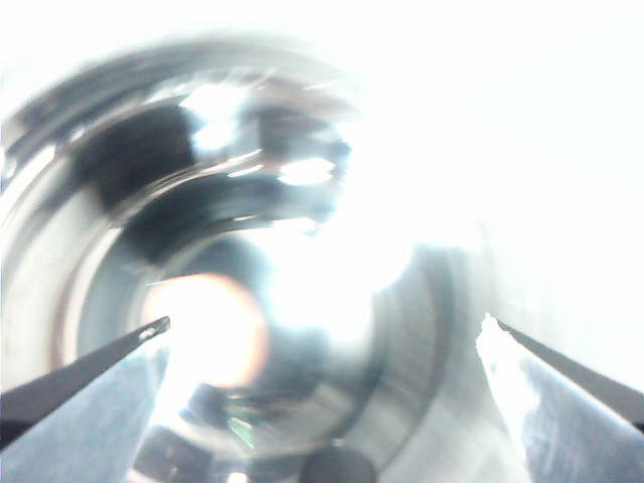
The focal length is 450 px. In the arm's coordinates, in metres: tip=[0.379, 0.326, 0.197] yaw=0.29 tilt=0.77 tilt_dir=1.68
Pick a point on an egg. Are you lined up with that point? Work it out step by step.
Egg: at (206, 330)
Going straight down, the gripper lands at: (280, 377)
Error right in the picture ~ -0.047 m
Error up in the picture ~ 0.025 m
Picture right, in the arm's axes = (cos(yaw), sin(yaw)) = (cos(0.29), sin(0.29)) = (0.958, 0.286)
Picture up, in the arm's axes = (-sin(yaw), cos(yaw)) = (-0.286, 0.958)
Move = error right * picture right + error up * picture up = -0.047 * (0.958, 0.286) + 0.025 * (-0.286, 0.958) = (-0.052, 0.011) m
Goal = tip + move = (0.379, 0.326) + (-0.052, 0.011) = (0.327, 0.337) m
Distance to move = sqrt((-0.052)**2 + 0.011**2) = 0.053 m
Lined up (within 0.02 m)? 0.053 >= 0.02, so no
